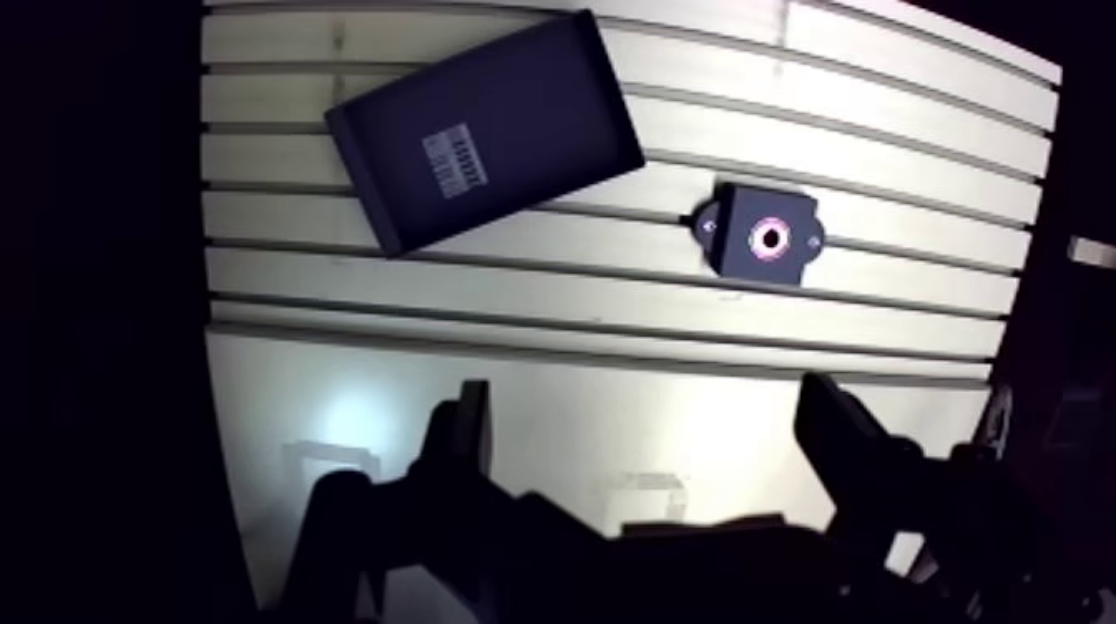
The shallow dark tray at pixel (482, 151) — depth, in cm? Close to 47.4cm.
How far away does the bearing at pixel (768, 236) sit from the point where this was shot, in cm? 48.7cm from the camera.
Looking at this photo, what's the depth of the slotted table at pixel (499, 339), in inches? About 21.3in.
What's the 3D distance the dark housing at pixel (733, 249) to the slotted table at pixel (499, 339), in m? That's roughly 0.207m.
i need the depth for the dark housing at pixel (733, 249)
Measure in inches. I'd estimate 19.1in.
